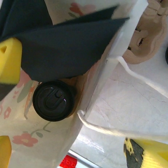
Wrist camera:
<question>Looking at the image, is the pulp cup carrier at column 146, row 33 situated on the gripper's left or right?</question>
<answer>Right.</answer>
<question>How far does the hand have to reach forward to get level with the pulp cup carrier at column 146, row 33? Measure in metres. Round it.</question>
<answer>~0.29 meters.</answer>
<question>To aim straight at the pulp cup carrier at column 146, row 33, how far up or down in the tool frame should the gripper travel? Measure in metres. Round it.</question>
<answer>0.04 meters up.</answer>
